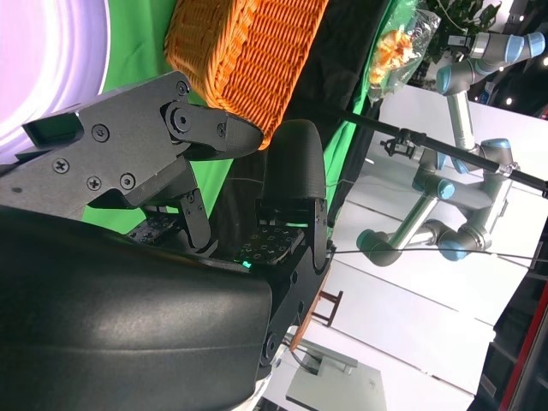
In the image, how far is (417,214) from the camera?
4.043 feet

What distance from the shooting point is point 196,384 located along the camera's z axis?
0.279ft

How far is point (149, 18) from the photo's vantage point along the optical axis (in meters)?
0.286

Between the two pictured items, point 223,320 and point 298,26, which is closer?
point 223,320

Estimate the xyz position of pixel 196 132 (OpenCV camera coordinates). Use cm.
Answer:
(-3.1, -2.7, 12.4)

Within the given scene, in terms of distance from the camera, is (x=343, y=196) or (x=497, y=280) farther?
(x=497, y=280)

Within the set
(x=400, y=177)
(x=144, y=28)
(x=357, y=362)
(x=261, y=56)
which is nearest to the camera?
(x=144, y=28)

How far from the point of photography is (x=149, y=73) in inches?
12.15

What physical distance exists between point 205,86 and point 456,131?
1.322 meters

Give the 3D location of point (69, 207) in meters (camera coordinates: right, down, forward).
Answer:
(-0.056, 0.001, 0.088)

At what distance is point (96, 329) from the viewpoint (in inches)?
2.46

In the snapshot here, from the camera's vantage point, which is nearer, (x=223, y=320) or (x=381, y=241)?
(x=223, y=320)

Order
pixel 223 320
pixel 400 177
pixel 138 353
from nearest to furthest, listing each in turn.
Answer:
pixel 138 353
pixel 223 320
pixel 400 177

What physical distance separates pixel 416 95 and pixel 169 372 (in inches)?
72.19

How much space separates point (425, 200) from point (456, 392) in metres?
0.966

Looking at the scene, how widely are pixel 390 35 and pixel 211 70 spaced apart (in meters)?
0.746

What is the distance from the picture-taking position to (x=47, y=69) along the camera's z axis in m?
0.222

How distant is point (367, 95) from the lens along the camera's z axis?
0.964m

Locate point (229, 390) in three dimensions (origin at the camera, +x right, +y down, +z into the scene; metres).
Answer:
(-0.014, 0.054, 0.096)

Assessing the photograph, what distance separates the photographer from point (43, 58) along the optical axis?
0.217 m

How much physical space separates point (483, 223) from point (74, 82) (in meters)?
1.551

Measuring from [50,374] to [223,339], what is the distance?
0.043 m

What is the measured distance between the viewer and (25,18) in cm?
20.0
